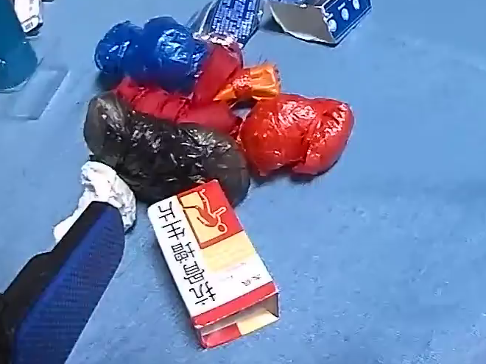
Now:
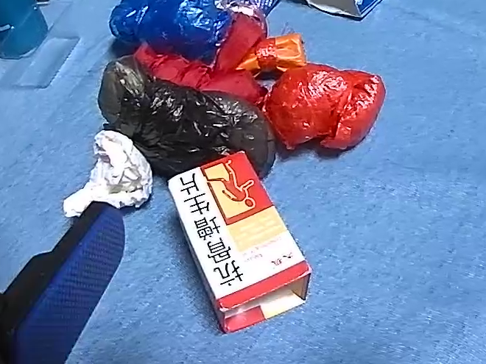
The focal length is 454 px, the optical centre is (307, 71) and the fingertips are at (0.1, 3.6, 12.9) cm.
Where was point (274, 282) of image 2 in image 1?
[244, 301]
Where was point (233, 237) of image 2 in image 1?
[207, 260]
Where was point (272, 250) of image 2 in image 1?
[242, 272]
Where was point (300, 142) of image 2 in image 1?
[272, 169]
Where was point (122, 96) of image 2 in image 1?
[105, 130]
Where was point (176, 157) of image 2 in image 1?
[156, 186]
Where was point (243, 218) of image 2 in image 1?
[216, 243]
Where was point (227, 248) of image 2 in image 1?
[201, 270]
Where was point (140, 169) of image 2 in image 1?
[123, 197]
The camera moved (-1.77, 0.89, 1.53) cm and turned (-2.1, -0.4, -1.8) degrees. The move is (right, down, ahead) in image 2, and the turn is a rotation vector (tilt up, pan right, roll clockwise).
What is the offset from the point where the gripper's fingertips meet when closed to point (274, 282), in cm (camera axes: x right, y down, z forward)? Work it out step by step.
Match in image 1: (244, 301)
Lens distortion: too large to triangulate
Depth by eye: about 19.2 cm
Right of the camera: about -1.5 cm
Down from the camera: about 9.7 cm
From the fingertips = (right, down, depth) - fingertips = (-1.5, 9.7, 19.2) - (0.1, 3.6, 12.9) = (-1.6, 6.1, 6.3) cm
Is that point where the fingertips would close? no
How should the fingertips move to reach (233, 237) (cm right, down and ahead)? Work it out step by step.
Match in image 1: (207, 260)
Lens distortion: too large to triangulate
Depth by eye: about 20.7 cm
Right of the camera: about -3.6 cm
Down from the camera: about 8.0 cm
From the fingertips = (right, down, depth) - fingertips = (-3.6, 8.0, 20.7) - (0.1, 3.6, 12.9) = (-3.7, 4.4, 7.8) cm
Is that point where the fingertips would close? no
